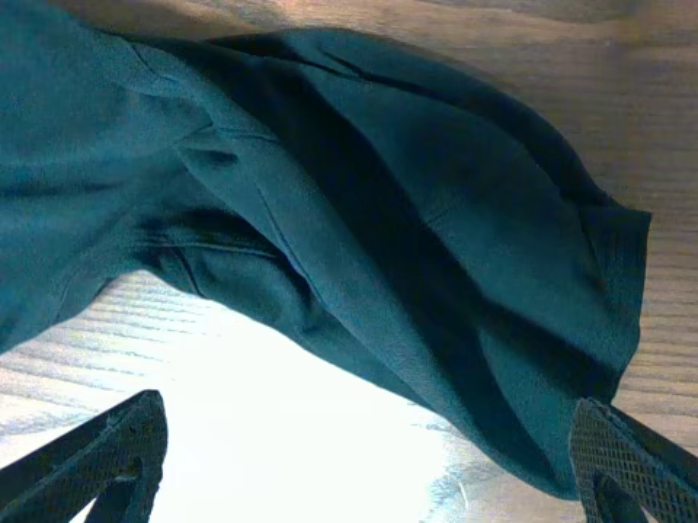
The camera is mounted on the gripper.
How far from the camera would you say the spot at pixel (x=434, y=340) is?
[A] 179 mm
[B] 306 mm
[A] 179 mm
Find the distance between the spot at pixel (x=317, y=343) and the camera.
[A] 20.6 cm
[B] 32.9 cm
[A] 20.6 cm
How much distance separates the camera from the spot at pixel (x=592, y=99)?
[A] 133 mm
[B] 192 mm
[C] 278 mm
[B] 192 mm
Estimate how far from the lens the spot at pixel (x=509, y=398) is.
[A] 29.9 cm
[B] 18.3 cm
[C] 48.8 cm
[B] 18.3 cm
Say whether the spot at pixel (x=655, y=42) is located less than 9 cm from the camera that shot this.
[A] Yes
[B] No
[B] No
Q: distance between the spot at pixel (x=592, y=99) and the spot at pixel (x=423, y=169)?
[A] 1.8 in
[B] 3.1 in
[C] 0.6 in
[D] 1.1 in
[B] 3.1 in
